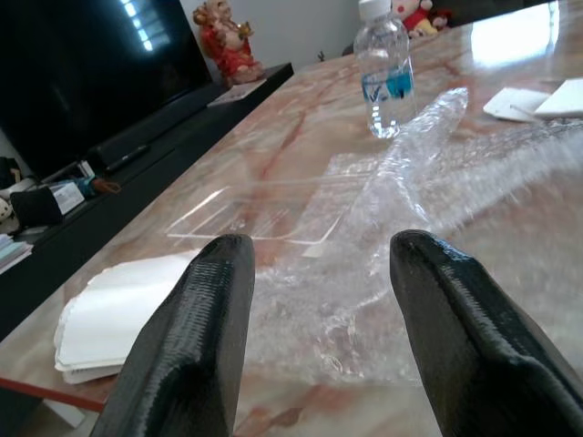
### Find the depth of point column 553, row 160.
262 mm

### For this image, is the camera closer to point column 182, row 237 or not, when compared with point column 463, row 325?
no

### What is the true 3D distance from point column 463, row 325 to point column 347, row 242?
182 mm

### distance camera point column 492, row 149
303 mm

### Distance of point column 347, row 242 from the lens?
244 mm

